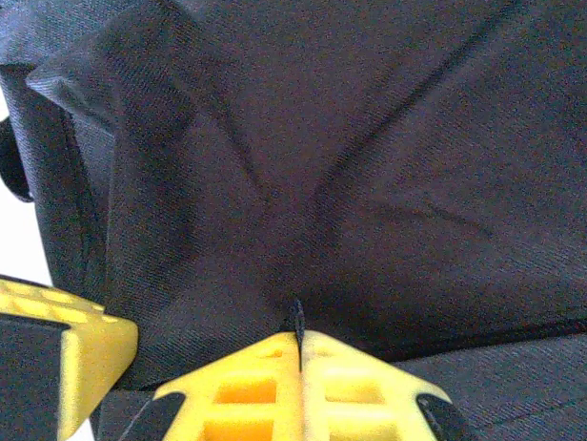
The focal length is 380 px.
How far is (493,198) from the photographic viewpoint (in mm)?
126

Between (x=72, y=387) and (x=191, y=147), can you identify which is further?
(x=191, y=147)

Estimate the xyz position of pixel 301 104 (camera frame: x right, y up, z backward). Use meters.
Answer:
(0.003, 0.041, -0.134)

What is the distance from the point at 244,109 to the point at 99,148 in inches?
2.87

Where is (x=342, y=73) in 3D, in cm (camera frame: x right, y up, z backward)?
(1.7, 5.1, -13.0)

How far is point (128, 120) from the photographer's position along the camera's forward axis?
0.130 m

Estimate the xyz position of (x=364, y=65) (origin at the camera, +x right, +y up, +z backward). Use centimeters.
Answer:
(2.4, 5.3, -12.8)

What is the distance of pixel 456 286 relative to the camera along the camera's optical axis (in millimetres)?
125

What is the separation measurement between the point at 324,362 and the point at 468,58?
0.110 meters

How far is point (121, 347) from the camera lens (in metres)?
0.131

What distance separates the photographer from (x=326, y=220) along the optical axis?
0.443ft

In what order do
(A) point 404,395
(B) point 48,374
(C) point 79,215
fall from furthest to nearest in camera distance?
(C) point 79,215 → (B) point 48,374 → (A) point 404,395

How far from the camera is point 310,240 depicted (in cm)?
13.7

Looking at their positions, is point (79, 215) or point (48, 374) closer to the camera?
point (48, 374)

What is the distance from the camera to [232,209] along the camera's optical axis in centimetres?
14.0

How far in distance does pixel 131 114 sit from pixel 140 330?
0.258 feet

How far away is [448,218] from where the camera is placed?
0.412 feet

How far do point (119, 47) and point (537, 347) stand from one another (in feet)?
0.554

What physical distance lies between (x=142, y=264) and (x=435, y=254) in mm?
104

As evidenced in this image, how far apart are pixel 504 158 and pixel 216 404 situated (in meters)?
0.117

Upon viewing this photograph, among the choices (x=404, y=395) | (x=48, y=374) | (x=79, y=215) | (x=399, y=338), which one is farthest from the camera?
(x=79, y=215)

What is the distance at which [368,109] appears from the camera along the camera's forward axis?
13.0 centimetres

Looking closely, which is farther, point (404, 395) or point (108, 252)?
point (108, 252)
